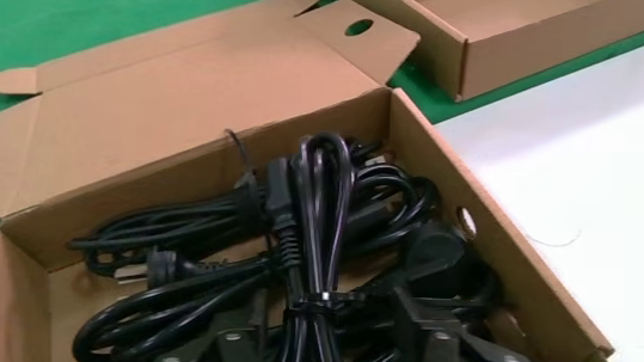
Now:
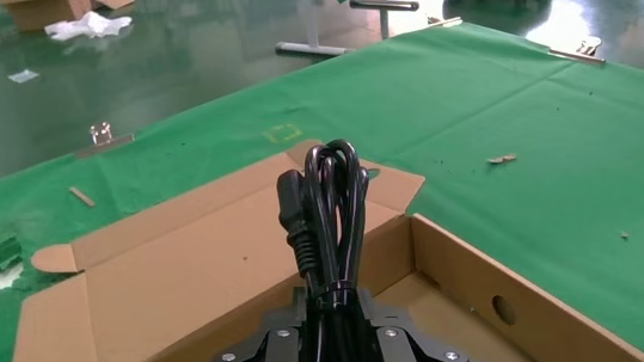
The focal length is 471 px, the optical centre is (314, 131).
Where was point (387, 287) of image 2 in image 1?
out of view
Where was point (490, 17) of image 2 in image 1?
out of view
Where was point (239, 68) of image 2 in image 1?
out of view
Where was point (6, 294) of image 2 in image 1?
out of view
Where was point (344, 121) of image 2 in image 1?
out of view
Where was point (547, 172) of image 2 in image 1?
out of view
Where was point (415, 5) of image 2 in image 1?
out of view
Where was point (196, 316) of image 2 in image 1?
out of view
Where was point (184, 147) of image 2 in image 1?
out of view
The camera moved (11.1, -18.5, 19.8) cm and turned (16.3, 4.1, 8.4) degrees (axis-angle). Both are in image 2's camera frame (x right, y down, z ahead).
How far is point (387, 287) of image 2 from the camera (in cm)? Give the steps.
Same point in image 1: out of view, so can't triangulate
Depth by eye: about 36.3 cm
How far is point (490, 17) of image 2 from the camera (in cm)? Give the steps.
Same point in image 1: out of view, so can't triangulate
Depth by eye: about 289.8 cm
